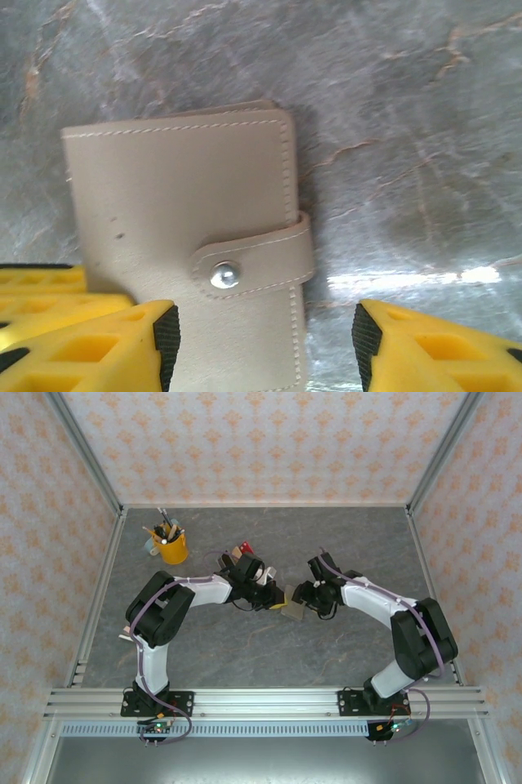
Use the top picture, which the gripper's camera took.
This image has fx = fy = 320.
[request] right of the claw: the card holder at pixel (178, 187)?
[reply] no
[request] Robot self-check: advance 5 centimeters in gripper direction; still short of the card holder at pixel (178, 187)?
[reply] no
